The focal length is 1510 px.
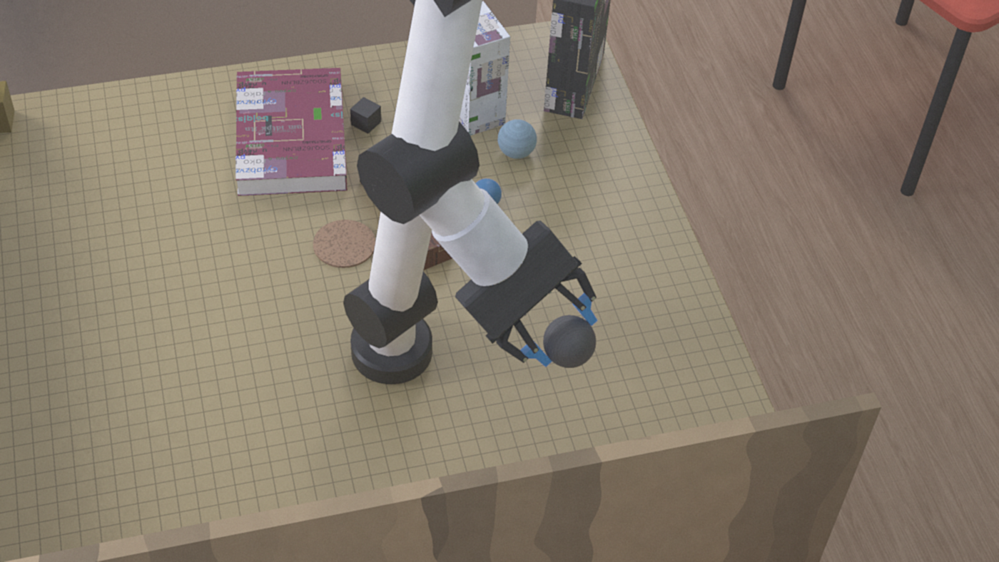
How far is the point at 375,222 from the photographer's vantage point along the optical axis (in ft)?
6.893

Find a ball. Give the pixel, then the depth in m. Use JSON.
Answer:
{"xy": [569, 341], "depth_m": 1.579}

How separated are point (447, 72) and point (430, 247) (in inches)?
25.84

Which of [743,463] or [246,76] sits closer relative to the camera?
[743,463]

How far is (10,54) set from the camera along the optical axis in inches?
102.20

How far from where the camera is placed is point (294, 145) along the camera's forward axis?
84.56 inches

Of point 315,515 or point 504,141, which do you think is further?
point 504,141

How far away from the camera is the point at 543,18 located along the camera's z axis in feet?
11.041

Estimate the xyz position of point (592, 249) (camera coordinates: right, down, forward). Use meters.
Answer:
(0.129, -0.043, 2.084)

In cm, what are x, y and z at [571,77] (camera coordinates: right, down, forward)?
(10.4, -29.7, 219.5)

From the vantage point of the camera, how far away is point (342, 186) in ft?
6.999

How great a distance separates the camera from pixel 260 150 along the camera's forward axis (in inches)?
84.20

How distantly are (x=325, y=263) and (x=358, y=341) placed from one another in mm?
173

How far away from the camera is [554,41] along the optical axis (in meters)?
2.153

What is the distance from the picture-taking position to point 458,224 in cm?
145.6

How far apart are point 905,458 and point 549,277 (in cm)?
131.5

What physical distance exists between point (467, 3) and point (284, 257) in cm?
76.5

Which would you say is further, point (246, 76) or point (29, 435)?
point (246, 76)
